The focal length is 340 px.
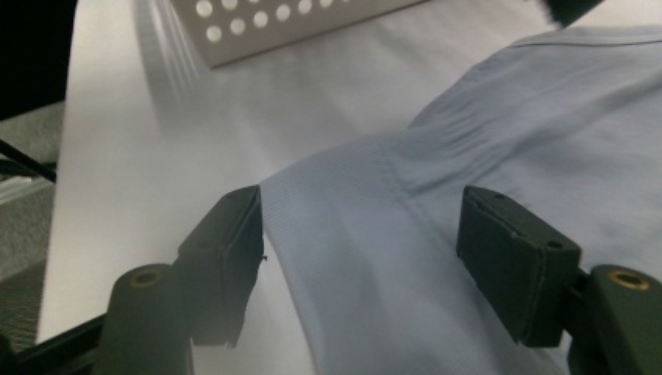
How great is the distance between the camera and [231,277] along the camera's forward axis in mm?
72

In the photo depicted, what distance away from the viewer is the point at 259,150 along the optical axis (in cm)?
17.9

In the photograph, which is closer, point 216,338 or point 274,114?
point 216,338

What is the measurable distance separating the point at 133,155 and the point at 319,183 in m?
0.107

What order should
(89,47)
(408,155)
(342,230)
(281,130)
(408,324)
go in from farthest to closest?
(89,47), (281,130), (408,155), (342,230), (408,324)

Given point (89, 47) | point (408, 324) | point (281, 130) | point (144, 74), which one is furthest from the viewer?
point (89, 47)

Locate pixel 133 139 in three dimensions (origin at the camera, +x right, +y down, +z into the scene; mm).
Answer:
(-113, -27, 194)

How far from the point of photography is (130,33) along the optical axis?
27.1 centimetres

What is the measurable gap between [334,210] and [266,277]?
3.9 cm

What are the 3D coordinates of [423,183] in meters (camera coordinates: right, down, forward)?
(0.041, -0.002, 0.149)

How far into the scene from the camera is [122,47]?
0.258m

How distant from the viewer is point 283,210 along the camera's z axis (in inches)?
5.93

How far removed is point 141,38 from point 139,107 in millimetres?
90

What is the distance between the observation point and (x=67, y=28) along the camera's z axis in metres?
1.148

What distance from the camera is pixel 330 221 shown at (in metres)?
0.140

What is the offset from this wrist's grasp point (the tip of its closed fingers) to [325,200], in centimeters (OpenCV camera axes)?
(-1.1, -0.1, 3.9)

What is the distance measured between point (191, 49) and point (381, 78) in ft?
0.469

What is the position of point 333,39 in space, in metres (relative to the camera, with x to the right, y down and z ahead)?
(0.002, -0.102, 0.234)

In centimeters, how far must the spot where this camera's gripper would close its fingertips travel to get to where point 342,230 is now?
2.5

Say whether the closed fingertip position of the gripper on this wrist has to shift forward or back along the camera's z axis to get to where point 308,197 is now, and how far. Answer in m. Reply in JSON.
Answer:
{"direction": "forward", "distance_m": 0.042}

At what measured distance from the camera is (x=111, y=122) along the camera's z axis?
0.670 ft

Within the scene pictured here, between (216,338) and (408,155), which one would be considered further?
(408,155)

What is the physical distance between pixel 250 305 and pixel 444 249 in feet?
0.248

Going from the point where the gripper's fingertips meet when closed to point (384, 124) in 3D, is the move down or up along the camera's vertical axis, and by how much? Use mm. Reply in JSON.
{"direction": "up", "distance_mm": 40}

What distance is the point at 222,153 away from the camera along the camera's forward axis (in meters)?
0.181

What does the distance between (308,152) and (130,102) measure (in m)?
0.128

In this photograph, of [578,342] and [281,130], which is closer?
[578,342]
